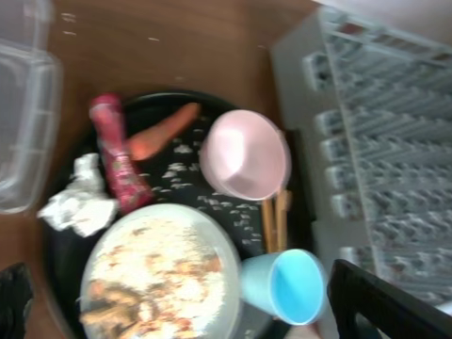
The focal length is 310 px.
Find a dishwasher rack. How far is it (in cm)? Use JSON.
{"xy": [381, 88], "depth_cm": 55.4}
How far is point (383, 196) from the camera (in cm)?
50.9
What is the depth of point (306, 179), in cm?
47.0
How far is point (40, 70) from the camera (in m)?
0.35
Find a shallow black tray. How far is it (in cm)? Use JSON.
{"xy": [67, 248], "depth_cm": 32.0}
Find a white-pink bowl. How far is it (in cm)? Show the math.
Position in the image: (245, 156)
Edges: (236, 196), (258, 113)
Apparent size = sqrt((258 - 236)^2 + (196 - 113)^2) = 86 px
Real size: about 11.6 cm
Distance from the camera = focal length * real size / apparent size = 310 * 11.6 / 86 = 41.8 cm
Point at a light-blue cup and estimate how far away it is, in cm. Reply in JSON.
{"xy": [282, 277], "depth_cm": 37.1}
